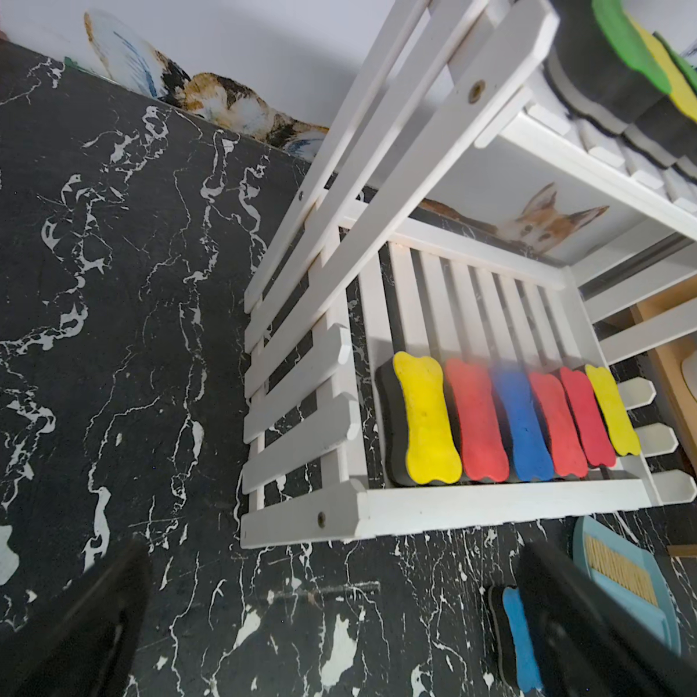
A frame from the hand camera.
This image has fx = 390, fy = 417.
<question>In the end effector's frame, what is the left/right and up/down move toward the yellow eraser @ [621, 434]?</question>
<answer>right 21.9 centimeters, down 10.7 centimeters</answer>
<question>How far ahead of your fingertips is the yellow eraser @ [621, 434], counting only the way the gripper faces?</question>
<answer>17.4 centimeters</answer>
